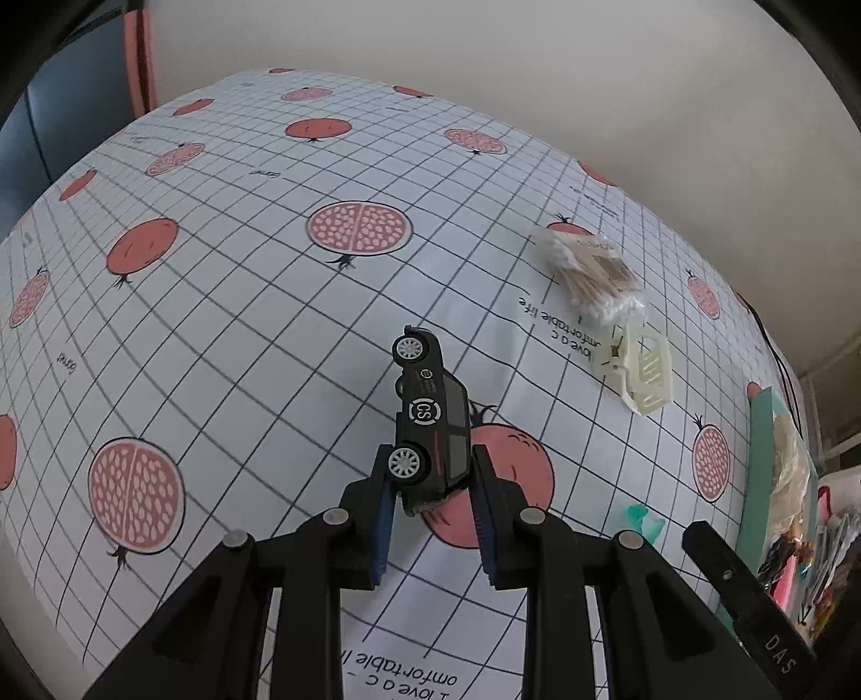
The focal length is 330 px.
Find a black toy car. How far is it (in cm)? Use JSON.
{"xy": [429, 462], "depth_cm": 10.1}
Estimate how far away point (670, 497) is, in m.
0.17
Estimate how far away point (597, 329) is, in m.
0.21
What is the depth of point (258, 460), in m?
0.13
